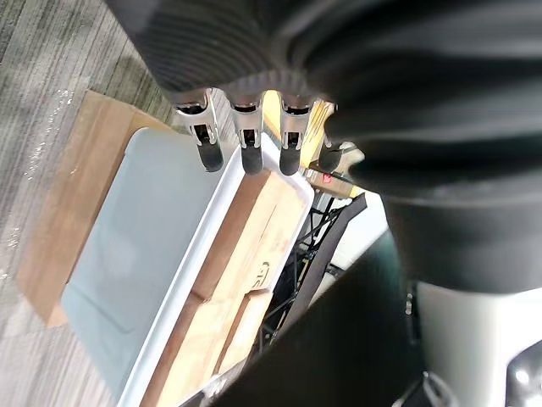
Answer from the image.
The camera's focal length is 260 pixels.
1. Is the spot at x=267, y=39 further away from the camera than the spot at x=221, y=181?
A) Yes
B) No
B)
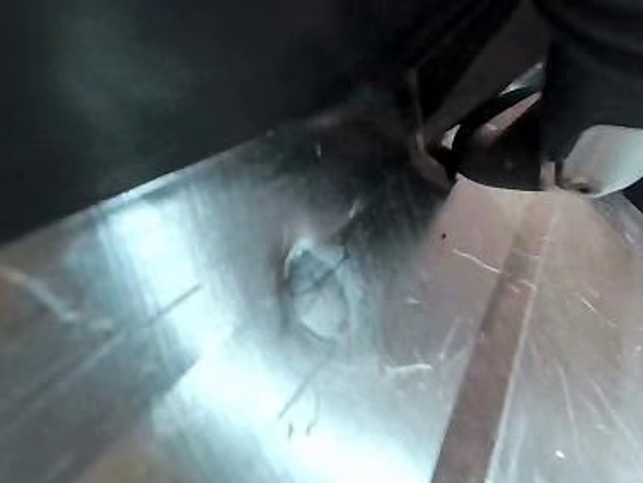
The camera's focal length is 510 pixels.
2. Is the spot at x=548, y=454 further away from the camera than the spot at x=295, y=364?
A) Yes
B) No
A)
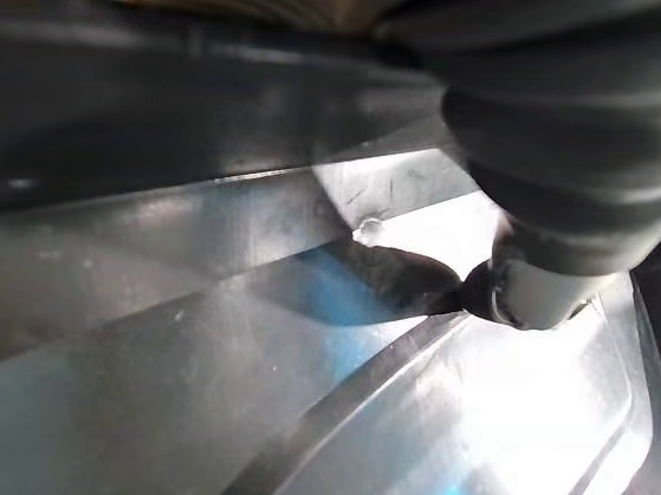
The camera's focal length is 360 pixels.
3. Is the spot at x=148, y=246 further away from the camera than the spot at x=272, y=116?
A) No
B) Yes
B)
